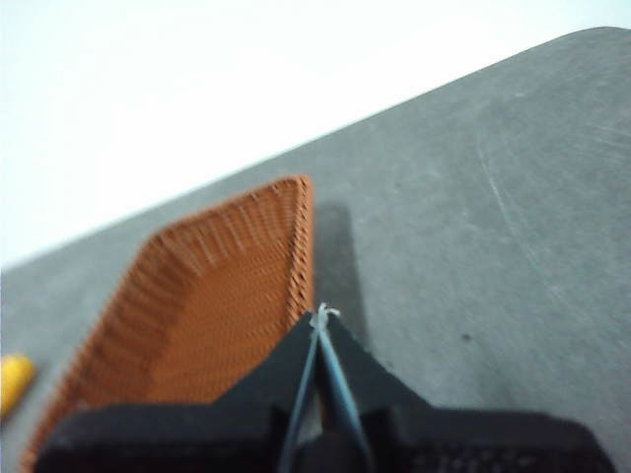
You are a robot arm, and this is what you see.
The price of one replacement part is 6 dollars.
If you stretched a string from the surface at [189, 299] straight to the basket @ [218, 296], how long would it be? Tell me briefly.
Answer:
Approximately 3.8 cm.
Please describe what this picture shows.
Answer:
The picture shows a tilted view of an orange-brown basket on a grey surface, with a dark gripper at the bottom, part of a yellow object at the left edge and a bright white background.
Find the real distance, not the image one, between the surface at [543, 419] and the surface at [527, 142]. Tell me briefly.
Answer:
Estimated: 46.0 cm.
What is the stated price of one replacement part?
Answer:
6 dollars.
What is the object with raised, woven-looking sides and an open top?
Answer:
It is a basket.
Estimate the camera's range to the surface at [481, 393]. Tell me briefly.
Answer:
Approximately 25.5 cm.
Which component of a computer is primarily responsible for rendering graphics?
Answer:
The graphics processing unit (GPU).
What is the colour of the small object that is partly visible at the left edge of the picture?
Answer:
Yellow.
